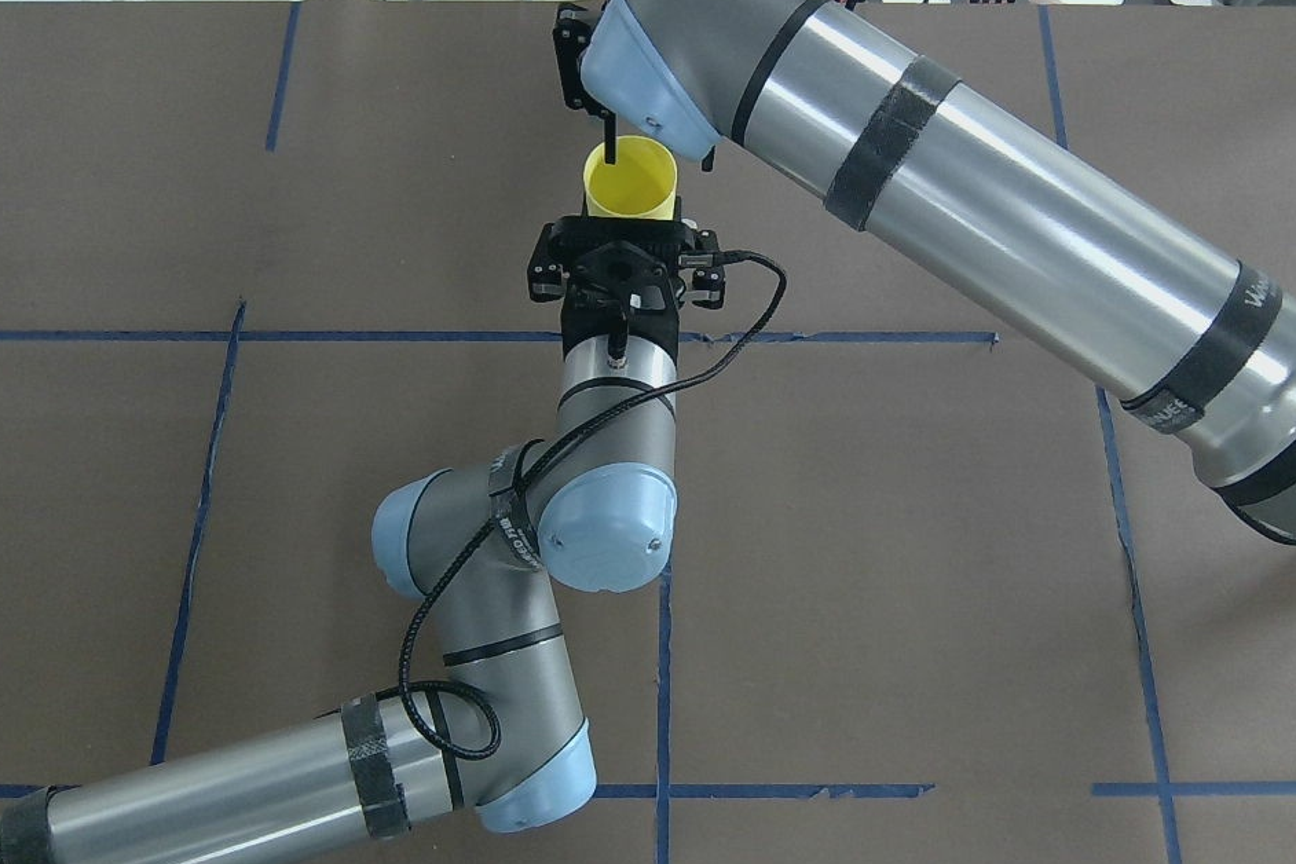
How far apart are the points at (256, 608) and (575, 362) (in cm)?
39.5
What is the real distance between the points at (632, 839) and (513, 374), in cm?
41.4
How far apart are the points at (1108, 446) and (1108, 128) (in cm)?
35.2
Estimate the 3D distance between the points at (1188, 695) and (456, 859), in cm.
60.1
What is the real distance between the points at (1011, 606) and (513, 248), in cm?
56.3
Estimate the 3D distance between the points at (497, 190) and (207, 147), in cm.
30.2
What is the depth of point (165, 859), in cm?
49.9
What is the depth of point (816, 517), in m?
0.838
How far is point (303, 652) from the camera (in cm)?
79.3
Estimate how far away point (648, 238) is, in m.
0.576
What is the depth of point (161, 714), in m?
0.771
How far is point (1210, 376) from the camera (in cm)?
39.9
